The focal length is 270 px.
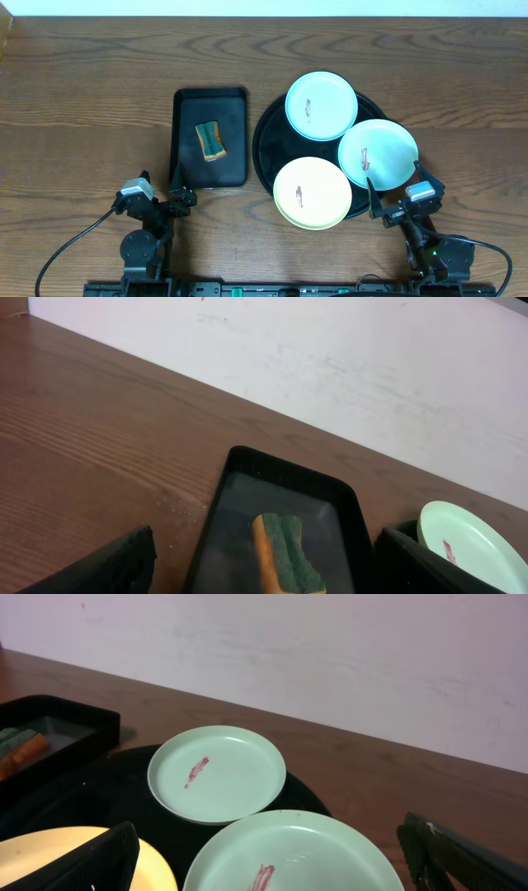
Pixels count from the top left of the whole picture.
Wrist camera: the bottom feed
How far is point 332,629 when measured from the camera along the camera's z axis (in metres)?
0.52

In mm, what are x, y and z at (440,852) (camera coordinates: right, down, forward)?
(50, 31, 74)

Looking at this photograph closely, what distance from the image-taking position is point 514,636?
443 millimetres

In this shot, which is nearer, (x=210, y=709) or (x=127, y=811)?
(x=127, y=811)

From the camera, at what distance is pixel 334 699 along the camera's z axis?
573 millimetres

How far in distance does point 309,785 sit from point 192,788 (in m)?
0.17

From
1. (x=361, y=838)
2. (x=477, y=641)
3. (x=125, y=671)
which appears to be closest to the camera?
(x=361, y=838)

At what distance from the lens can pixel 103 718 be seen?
0.46 meters

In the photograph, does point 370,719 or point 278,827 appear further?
point 370,719

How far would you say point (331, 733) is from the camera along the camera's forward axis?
57.3 centimetres

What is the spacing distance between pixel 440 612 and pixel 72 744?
61.5 cm

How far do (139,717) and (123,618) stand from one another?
0.950ft

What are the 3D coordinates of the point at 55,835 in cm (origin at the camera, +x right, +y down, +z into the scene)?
(-19.3, 8.8, 24.7)

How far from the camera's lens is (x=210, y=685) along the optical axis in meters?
0.65

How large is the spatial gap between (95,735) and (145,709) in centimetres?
18.1

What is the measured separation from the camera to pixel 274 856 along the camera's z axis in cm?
27.4

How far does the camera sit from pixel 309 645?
542mm
